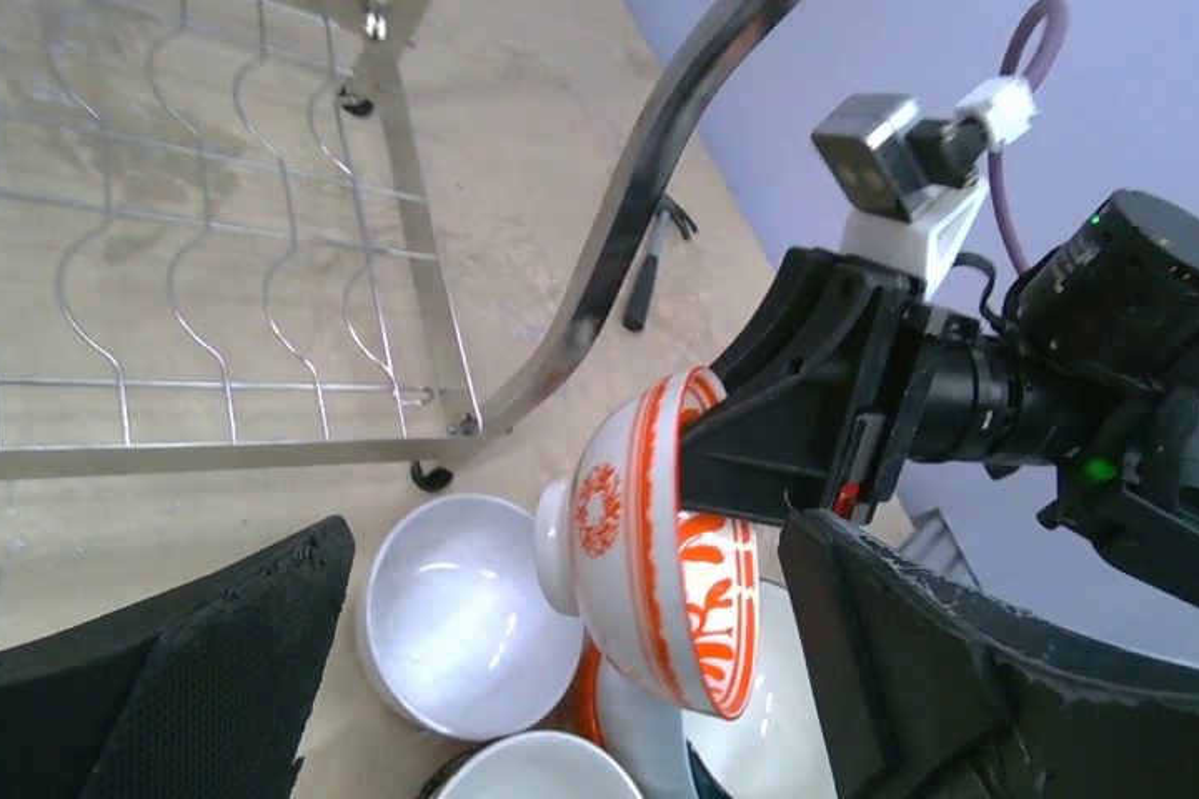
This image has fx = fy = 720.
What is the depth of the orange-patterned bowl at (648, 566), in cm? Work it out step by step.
Real span ~ 9.2 cm
Edges: (615, 411), (679, 705)
Apparent span = sqrt((679 - 615)**2 + (705 - 411)**2) = 301 px
Distance = focal length * real span / apparent span = 720 * 9.2 / 301 = 22.0 cm
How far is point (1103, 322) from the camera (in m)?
0.26
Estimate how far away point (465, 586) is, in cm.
37.6
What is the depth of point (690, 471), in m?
0.26
